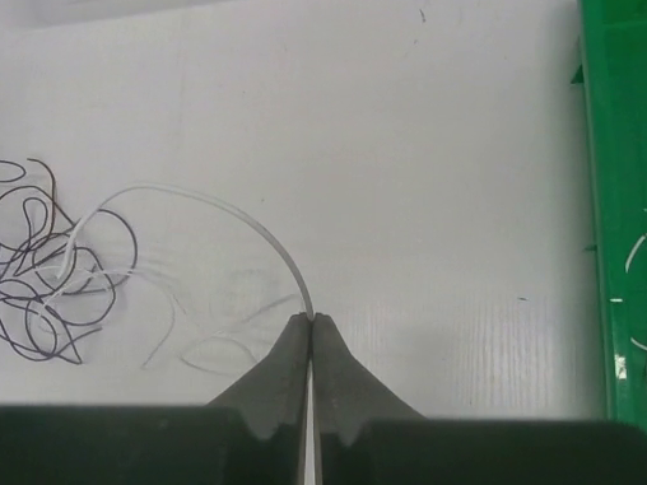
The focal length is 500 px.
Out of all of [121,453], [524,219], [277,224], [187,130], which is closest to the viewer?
[121,453]

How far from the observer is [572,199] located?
36.2 centimetres

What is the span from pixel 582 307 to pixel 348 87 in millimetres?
247

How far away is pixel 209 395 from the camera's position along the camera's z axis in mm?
386

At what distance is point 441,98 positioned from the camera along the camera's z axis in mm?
401

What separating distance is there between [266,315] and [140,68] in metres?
0.267

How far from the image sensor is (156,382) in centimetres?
39.8

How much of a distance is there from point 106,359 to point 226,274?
5.04 inches

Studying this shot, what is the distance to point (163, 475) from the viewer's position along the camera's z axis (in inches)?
1.20

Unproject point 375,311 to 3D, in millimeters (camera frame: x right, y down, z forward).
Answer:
(39, 52, 374)

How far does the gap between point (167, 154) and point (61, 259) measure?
5.33 inches

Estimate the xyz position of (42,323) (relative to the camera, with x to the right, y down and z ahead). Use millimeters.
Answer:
(-251, 73, 432)

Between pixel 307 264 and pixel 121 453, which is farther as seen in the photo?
pixel 307 264

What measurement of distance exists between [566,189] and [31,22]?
533 mm

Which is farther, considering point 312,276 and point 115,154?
point 115,154

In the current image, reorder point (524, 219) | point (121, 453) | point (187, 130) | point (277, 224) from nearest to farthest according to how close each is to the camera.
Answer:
1. point (121, 453)
2. point (524, 219)
3. point (277, 224)
4. point (187, 130)

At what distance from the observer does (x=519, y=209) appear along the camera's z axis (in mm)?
369

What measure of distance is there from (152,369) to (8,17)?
40.7 cm

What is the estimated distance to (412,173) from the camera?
392 mm

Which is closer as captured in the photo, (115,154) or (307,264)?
(307,264)

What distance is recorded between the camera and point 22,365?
428 mm

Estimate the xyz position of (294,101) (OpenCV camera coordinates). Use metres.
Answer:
(-0.025, -0.119, 0.427)

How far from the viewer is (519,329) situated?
1.149 feet
